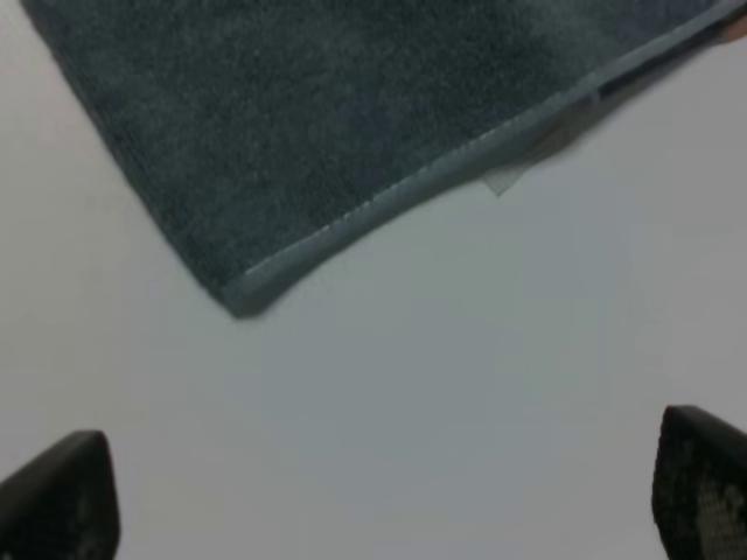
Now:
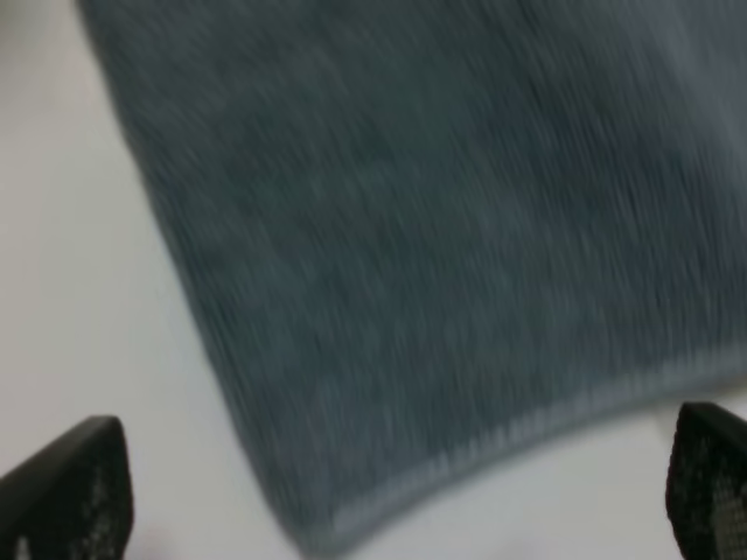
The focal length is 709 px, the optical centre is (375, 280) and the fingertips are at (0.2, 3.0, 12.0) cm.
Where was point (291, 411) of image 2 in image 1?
[198, 202]
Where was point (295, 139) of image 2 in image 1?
[166, 4]
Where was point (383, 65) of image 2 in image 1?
out of view
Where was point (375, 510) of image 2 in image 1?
[277, 264]
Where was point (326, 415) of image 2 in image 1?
[226, 202]
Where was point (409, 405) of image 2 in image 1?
[291, 189]
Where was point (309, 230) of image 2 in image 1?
[188, 71]
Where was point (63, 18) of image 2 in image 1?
out of view
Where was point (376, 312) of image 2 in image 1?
[252, 125]
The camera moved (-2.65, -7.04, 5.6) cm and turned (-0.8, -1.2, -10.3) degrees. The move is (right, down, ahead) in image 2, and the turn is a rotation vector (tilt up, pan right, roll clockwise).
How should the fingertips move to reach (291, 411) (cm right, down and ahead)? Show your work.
In image 1: (198, 202)
Lens distortion: small
With the camera's turn undone = (198, 202) rotated by (0.8, 1.2, 10.3) degrees = (231, 163)
Disparity in y = 163 − 411 = -248 px
Pixels from centre = 163 − 280 = -117 px
Depth = (focal length × move down − pixels from centre × move ahead) / disparity = (709 × (-7.04) − (-117) × 5.6) / (-248) = (-4991.36 − (-655.2)) / (-248) = -4336.16 / (-248) = 17.5 cm
Right of the camera = (x − centre x) × depth / focal length = (291 − 375) × 17.5 / 709 = -2.1 cm
Down from the camera = (y − centre y) × depth / focal length = (411 − 280) × 17.5 / 709 = 3.2 cm
Offset = (right, down, depth) − fingertips = (-2.1, 3.2, 17.5) − (0.2, 3.0, 12.0) = (-2.3, 0.2, 5.5) cm
Between the fingers? no
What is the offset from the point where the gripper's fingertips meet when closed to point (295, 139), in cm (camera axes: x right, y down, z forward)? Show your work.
In image 1: (166, 4)
Lens distortion: small
With the camera's turn undone = (166, 4) rotated by (0.8, 1.2, 10.3) degrees = (234, -38)
Disparity in y = -38 − 139 = -177 px
Pixels from centre = -38 − 280 = -318 px
Depth = (focal length × move down − pixels from centre × move ahead) / disparity = (709 × (-7.04) − (-318) × 5.6) / (-177) = (-4991.36 − (-1780.8)) / (-177) = -3210.56 / (-177) = 18.1 cm
Right of the camera = (x − centre x) × depth / focal length = (295 − 375) × 18.1 / 709 = -2.0 cm
Down from the camera = (y − centre y) × depth / focal length = (139 − 280) × 18.1 / 709 = -3.6 cm
Offset = (right, down, depth) − fingertips = (-2.0, -3.6, 18.1) − (0.2, 3.0, 12.0) = (-2.2, -6.6, 6.1) cm
Between the fingers? no
